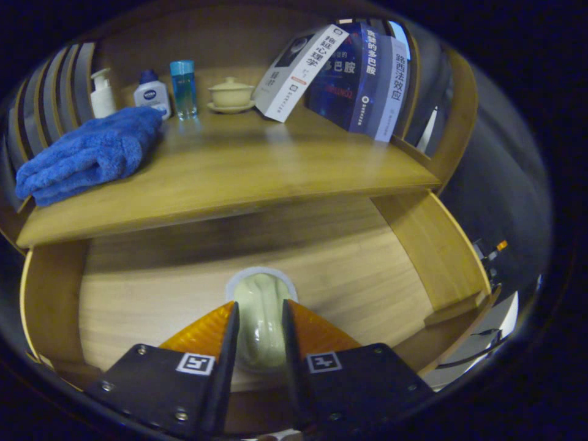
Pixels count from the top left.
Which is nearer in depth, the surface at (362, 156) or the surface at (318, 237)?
surface at (362, 156)
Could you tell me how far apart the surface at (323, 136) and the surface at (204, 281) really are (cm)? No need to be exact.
26
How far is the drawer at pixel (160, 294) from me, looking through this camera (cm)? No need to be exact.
17
